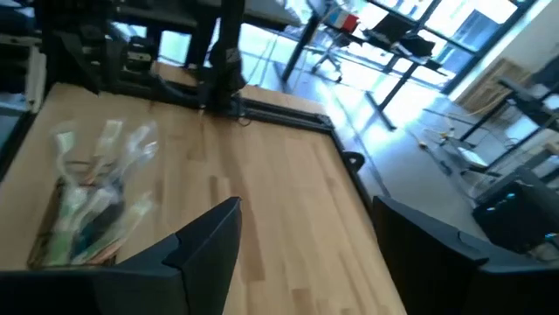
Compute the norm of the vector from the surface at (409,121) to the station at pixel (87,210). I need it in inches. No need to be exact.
about 151in
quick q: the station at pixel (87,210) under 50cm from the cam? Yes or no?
yes
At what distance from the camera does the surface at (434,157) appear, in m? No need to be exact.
about 3.22m
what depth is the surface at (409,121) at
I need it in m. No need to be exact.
about 3.63m
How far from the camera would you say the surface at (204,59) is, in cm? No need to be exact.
about 104cm
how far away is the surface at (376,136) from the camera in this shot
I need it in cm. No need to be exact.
about 298cm
